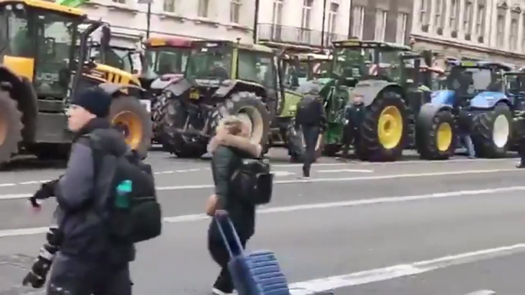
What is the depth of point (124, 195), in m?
5.28
